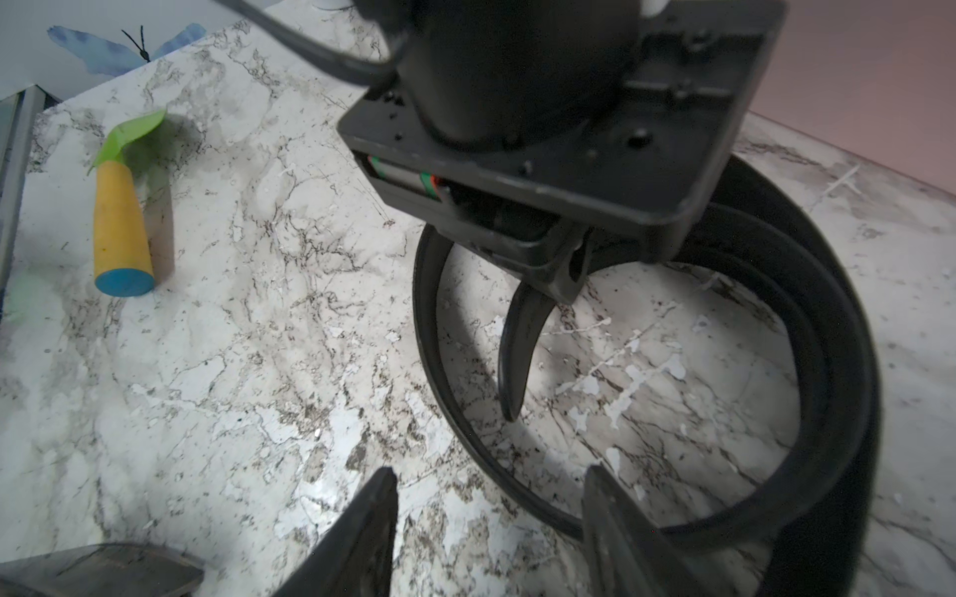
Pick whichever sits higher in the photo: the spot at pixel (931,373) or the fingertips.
the spot at pixel (931,373)
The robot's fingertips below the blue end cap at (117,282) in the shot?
yes
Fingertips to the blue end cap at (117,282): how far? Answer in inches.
9.9 in
